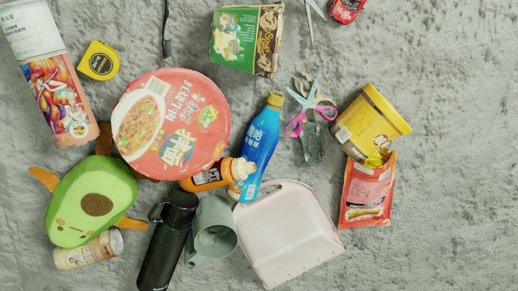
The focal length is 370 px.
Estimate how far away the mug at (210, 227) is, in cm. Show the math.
Edge pixels: (211, 194), (211, 258)
True size ≈ 12.7 cm
Apparent size = 258 - 194 = 64 px
Distance = focal length * true size / apparent size = 370 * 12.7 / 64 = 73.4 cm
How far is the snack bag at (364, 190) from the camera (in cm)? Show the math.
Edge pixels: (391, 150), (384, 225)
True size ≈ 16.4 cm
Apparent size = sqrt((391 - 384)^2 + (225 - 150)^2) = 75 px
Distance = focal length * true size / apparent size = 370 * 16.4 / 75 = 80.9 cm
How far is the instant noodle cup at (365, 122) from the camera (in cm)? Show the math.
Edge pixels: (343, 149), (392, 105)
True size ≈ 12.4 cm
Apparent size = sqrt((392 - 343)^2 + (149 - 105)^2) = 66 px
Distance = focal length * true size / apparent size = 370 * 12.4 / 66 = 69.5 cm
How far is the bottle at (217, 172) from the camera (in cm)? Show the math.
Edge pixels: (179, 184), (255, 163)
True size ≈ 14.3 cm
Apparent size = sqrt((255 - 179)^2 + (184 - 163)^2) = 79 px
Distance = focal length * true size / apparent size = 370 * 14.3 / 79 = 67.0 cm
